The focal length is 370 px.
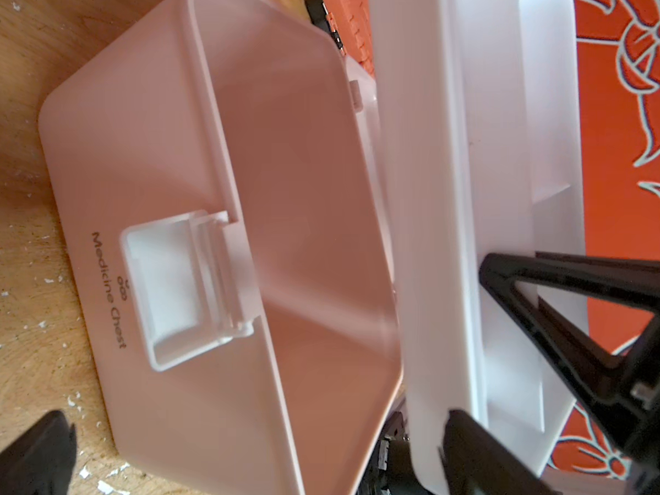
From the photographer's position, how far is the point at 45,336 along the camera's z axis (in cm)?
16.8

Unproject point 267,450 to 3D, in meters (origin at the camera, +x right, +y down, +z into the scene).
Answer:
(-0.024, 0.070, 0.141)

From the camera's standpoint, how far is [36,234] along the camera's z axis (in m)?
0.168

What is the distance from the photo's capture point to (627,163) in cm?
69.1

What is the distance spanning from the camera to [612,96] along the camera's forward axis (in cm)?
69.3

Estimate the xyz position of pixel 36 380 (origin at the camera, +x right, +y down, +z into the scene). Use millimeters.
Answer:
(-144, 62, 163)

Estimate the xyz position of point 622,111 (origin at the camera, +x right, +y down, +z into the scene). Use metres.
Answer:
(0.463, -0.211, 0.689)

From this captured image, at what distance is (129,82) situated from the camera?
0.441 feet

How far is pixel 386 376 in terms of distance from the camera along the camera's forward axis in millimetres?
252

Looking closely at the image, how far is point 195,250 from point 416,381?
0.343 ft

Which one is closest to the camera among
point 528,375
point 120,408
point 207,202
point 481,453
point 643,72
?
point 481,453

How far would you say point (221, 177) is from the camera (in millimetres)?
125

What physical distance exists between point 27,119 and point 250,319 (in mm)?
164

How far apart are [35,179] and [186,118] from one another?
0.370 feet

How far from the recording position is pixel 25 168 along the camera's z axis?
6.49 inches

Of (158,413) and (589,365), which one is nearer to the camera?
(158,413)

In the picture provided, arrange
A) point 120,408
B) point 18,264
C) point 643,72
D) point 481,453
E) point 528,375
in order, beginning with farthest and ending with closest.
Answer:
1. point 643,72
2. point 528,375
3. point 120,408
4. point 18,264
5. point 481,453

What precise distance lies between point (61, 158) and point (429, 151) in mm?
174

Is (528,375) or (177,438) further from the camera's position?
(528,375)

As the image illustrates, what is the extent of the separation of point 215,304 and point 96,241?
0.283 feet

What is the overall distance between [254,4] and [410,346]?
160 millimetres

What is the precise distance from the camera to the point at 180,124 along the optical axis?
5.01 inches

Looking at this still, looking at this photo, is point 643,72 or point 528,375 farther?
point 643,72
